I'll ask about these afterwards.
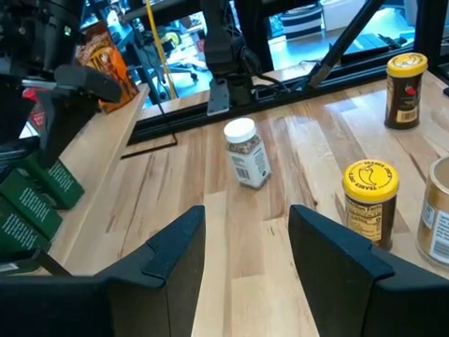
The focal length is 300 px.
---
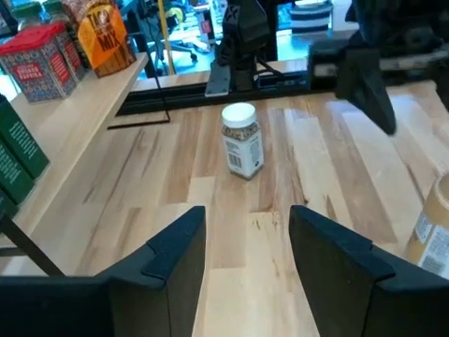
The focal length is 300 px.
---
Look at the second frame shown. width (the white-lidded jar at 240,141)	0.052 m.
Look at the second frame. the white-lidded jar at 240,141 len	0.113 m.
